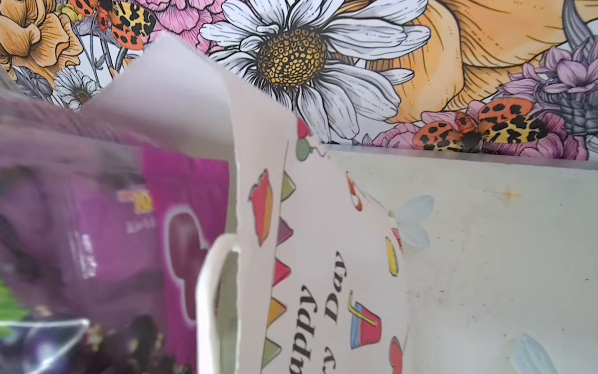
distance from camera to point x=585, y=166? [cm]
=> 53.9 cm.
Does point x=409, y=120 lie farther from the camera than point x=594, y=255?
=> Yes.
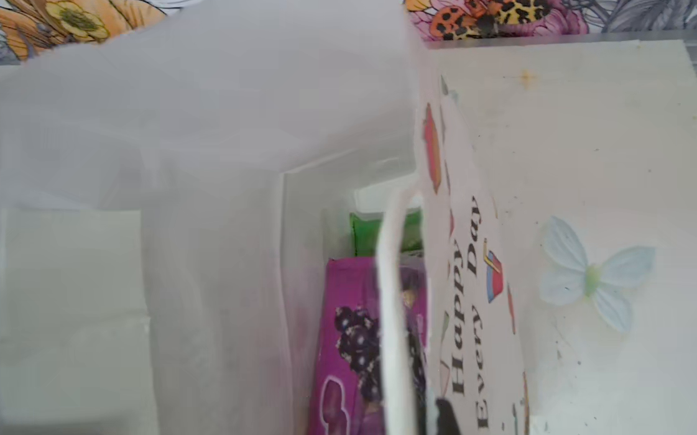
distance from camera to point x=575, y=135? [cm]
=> 42.2 cm.
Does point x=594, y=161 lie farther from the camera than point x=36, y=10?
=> No.
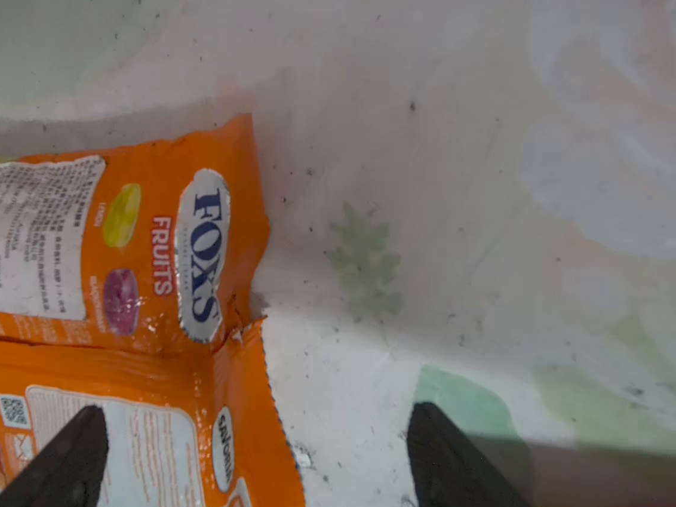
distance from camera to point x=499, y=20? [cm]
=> 11.4 cm.
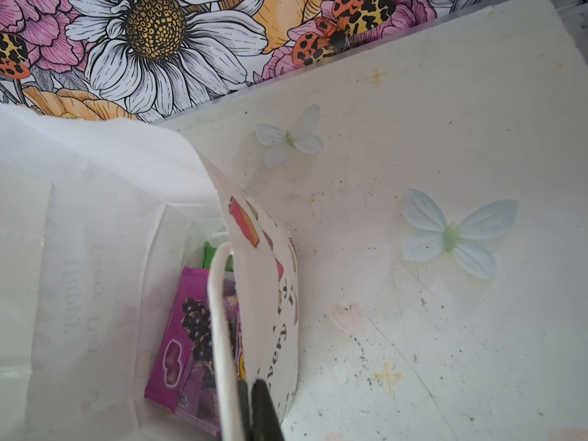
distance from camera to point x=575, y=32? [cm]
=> 39.2 cm.
